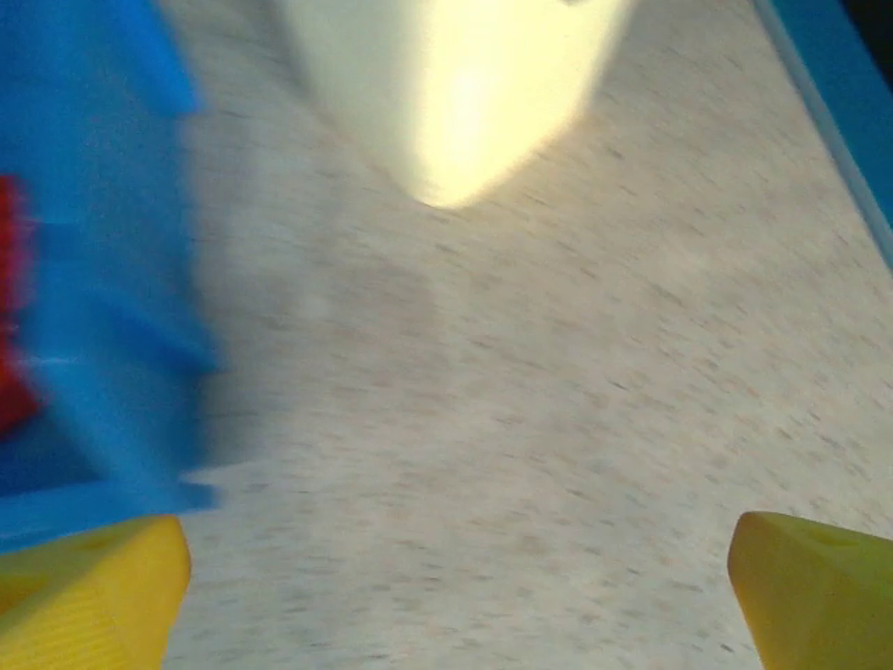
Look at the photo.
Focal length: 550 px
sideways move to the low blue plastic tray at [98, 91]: 4.4 in left.
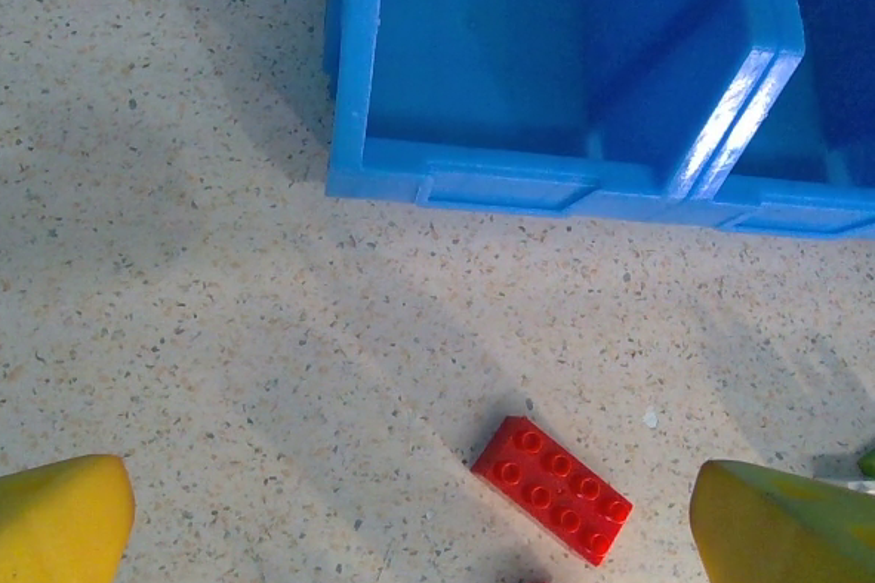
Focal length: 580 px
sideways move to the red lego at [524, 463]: 1.9 in right.
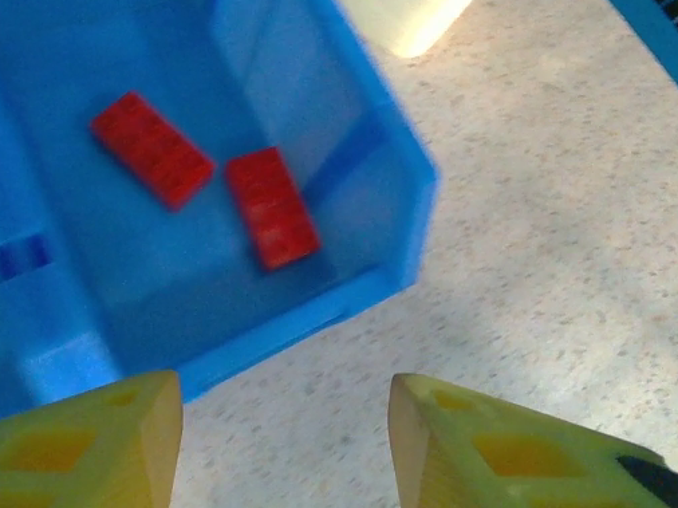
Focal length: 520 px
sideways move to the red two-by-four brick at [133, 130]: 3.2 in left.
